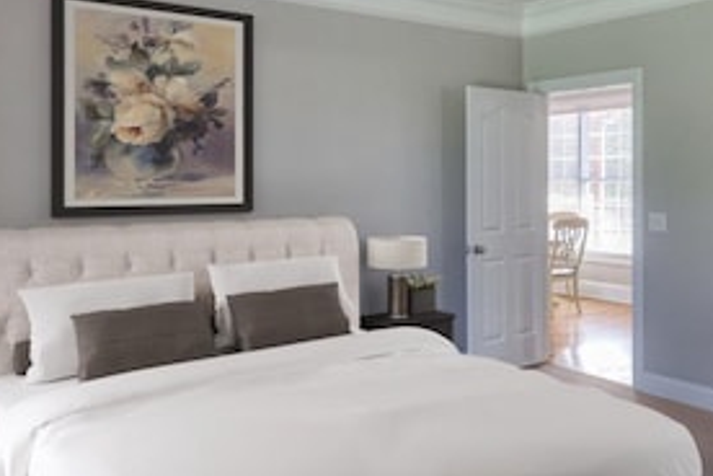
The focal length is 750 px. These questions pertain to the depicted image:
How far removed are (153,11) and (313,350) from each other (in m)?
2.00

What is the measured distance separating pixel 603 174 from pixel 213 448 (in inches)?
311

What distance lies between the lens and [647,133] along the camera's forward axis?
4.92 meters

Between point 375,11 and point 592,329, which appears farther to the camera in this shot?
point 592,329

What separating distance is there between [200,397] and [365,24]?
2.91 meters

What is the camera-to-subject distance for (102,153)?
390cm

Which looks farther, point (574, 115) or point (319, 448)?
point (574, 115)

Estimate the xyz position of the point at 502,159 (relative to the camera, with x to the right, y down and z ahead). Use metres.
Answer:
(1.04, -0.57, 5.36)

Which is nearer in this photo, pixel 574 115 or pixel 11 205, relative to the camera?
pixel 11 205

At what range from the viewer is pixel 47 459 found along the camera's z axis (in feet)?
7.87

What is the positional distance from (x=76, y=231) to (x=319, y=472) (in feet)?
6.89

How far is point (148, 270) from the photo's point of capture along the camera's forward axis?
12.5ft

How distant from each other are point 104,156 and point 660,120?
3.41 metres

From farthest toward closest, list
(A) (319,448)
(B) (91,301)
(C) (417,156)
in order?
(C) (417,156) > (B) (91,301) > (A) (319,448)

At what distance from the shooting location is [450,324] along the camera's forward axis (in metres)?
4.69

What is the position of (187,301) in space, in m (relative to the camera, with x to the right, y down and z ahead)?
(-0.79, 0.29, 3.53)

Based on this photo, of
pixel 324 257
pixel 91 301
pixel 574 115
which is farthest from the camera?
pixel 574 115

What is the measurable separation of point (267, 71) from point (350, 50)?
629mm

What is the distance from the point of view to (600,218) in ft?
30.5

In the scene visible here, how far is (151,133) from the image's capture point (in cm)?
403

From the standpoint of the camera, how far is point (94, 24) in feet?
12.5

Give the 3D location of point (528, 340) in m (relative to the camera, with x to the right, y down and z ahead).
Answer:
(1.27, 0.74, 5.61)

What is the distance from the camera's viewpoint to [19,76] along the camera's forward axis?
368 cm
